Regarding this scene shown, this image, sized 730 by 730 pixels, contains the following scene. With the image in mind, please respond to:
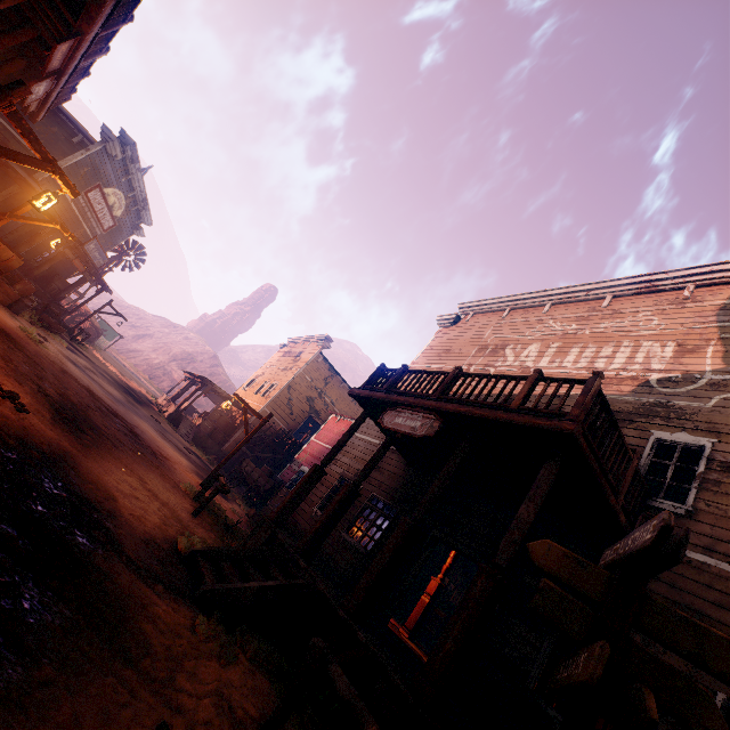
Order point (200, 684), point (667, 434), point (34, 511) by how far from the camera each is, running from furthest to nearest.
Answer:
point (667, 434) → point (34, 511) → point (200, 684)

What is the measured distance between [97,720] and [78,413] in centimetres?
784

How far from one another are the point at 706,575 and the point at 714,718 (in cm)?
453

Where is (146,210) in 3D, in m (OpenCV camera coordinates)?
(-14.32, -10.13, 23.92)

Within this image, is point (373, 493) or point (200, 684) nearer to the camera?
point (200, 684)

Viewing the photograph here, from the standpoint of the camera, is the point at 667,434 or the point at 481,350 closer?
the point at 667,434

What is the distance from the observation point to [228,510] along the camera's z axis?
12516mm

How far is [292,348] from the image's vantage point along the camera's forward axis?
3512 cm

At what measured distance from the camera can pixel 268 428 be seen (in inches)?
992

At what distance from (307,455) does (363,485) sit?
1052 centimetres

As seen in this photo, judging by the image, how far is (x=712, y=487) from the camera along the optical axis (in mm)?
6340

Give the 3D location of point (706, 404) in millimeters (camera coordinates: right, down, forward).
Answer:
(6965, 802, 7441)

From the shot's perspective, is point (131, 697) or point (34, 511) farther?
point (34, 511)

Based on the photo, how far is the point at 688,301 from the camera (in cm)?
970

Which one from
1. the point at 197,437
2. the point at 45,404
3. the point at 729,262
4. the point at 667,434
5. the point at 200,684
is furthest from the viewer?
the point at 197,437

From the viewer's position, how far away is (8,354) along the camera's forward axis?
8055mm

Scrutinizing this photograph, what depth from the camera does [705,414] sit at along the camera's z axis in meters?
7.30

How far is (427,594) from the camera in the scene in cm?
1048

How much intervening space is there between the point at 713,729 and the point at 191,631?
4488mm

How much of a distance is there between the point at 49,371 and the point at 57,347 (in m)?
6.49

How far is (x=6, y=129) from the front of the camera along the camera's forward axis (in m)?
15.5

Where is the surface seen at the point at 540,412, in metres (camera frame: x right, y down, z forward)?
(2.76, 0.75, 5.75)

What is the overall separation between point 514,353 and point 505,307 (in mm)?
3154
